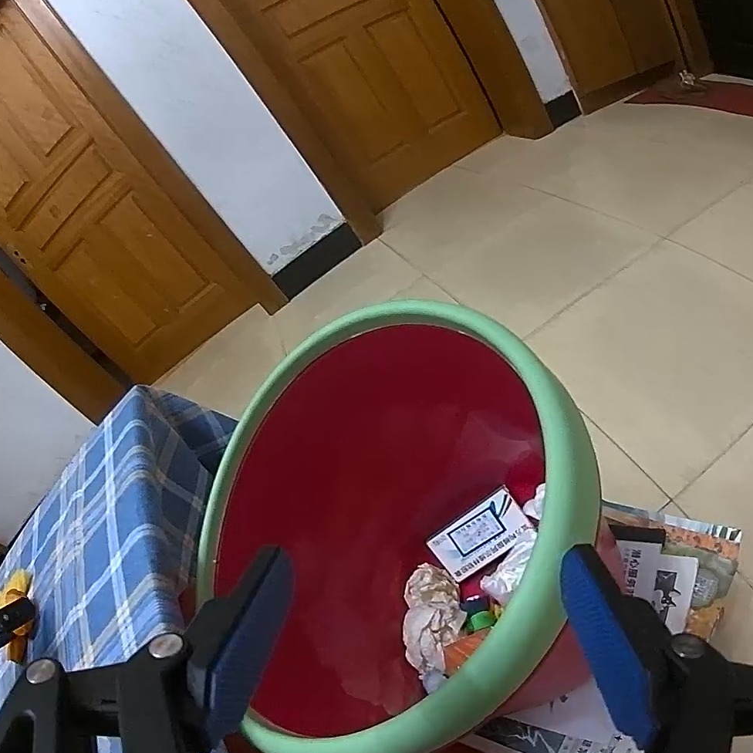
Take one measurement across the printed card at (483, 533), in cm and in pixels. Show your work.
True size: about 8.9 cm
Opposite edges: (441, 564), (520, 507)
Size in pixels = sqrt((520 - 441)^2 + (564 - 507)^2) = 97 px
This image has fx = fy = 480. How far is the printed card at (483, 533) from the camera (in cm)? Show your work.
Distance = focal length * true size / size in pixels = 480 * 8.9 / 97 = 44.0 cm
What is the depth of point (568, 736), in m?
0.31
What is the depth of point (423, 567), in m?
0.42
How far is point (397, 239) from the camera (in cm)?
163.1
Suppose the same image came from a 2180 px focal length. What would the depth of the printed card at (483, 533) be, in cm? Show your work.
Distance = focal length * true size / size in pixels = 2180 * 8.9 / 97 = 200.0 cm
